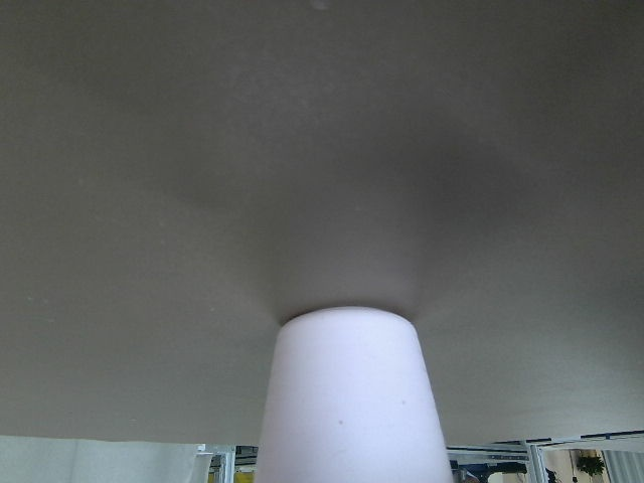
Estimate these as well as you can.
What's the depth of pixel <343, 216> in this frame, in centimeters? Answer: 12.0
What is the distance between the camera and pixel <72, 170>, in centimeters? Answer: 10.0
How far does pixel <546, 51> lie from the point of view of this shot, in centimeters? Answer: 7.5
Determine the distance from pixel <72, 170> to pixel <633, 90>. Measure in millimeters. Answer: 111
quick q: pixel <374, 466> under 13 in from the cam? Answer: yes
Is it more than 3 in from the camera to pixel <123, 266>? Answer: yes
